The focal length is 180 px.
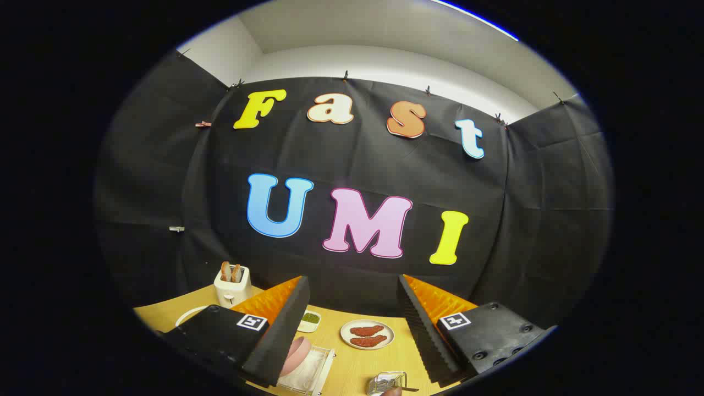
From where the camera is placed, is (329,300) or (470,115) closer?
(329,300)

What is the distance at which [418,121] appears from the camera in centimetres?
79.6

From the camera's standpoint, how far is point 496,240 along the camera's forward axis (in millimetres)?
776

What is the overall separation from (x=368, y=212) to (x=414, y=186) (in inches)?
9.84

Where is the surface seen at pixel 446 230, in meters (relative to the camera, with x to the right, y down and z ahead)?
(0.426, 0.136, 0.778)

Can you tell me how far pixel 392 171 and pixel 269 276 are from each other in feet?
2.637

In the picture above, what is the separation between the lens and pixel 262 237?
73.4 cm

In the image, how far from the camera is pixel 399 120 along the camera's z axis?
2.598 feet

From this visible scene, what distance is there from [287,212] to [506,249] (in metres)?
1.158

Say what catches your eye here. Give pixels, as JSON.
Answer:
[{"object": "small wire basket", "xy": [388, 382]}, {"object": "pink plate", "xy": [297, 355]}, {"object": "clear dish rack", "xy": [311, 374]}, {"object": "wooden table", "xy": [352, 366]}]

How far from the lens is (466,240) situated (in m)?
0.782

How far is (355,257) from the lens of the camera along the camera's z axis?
2.463ft

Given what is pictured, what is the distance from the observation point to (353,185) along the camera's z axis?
2.506 feet

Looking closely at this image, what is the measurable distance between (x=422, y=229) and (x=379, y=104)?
736 mm

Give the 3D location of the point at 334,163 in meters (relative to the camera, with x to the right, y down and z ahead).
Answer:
(-0.099, -0.208, 0.764)

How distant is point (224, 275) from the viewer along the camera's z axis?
0.458m
